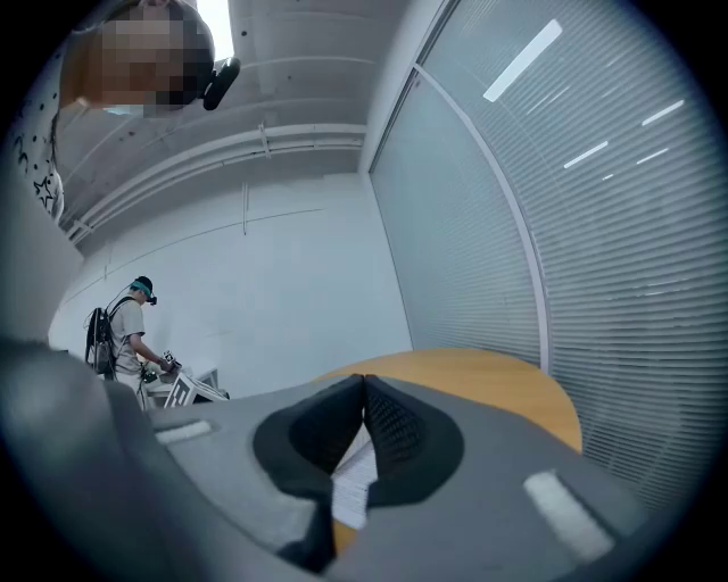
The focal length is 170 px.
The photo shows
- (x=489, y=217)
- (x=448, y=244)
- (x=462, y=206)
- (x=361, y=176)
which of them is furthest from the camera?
(x=361, y=176)

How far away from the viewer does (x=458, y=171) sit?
685 mm

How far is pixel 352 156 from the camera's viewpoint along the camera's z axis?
2.003 m

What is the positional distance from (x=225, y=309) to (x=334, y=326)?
1.072m

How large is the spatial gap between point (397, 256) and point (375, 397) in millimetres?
1453

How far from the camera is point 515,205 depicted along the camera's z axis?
47.3 cm

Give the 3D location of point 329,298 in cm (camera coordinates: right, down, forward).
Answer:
(-33.9, 9.0, 158.4)

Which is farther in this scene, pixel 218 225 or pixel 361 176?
pixel 361 176

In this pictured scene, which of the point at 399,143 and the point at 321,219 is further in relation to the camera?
the point at 321,219

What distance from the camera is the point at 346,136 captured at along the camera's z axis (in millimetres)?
1519

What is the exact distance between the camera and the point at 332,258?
1.668 m

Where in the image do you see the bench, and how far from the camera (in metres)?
[489, 382], 0.448 metres

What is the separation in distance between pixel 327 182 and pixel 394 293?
5.036 feet

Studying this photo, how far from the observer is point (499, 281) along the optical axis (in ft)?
2.051

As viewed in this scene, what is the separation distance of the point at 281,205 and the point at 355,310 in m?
1.403

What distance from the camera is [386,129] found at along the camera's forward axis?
3.713ft

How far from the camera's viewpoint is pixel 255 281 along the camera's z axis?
4.841 ft

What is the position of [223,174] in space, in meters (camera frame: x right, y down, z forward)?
(-1.811, -1.459, 1.573)
